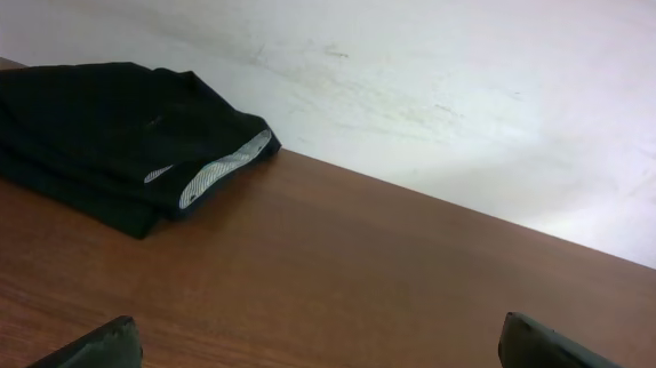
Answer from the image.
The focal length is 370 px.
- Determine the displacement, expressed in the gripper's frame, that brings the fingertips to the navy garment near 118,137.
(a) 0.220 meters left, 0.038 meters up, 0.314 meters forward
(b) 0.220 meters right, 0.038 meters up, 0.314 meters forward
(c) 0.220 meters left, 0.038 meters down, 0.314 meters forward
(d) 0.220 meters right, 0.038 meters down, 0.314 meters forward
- (c) 0.220 meters left, 0.038 meters down, 0.314 meters forward
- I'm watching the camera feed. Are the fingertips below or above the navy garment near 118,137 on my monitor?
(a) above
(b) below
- (b) below
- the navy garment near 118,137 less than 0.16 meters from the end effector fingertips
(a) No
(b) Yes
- (a) No
